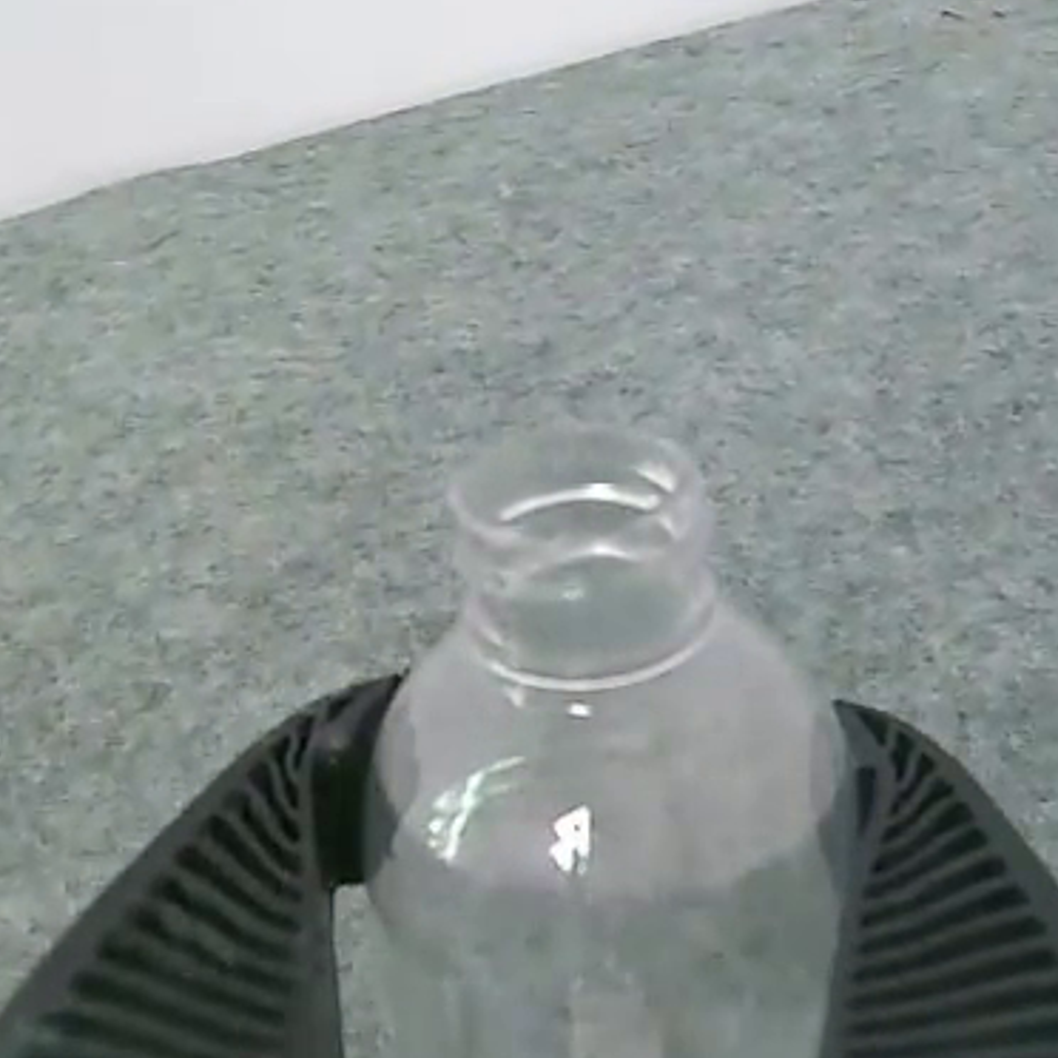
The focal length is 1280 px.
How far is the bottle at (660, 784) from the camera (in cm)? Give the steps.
Actual size ≈ 4.3 cm
Edges: (371, 784), (846, 784)
Size in pixels = 846 - 371 = 475 px
Depth = focal length × actual size / size in pixels = 1280 × 4.3 / 475 = 11.6 cm
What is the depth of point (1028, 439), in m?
0.312
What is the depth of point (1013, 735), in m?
0.257
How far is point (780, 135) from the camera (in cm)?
40.8
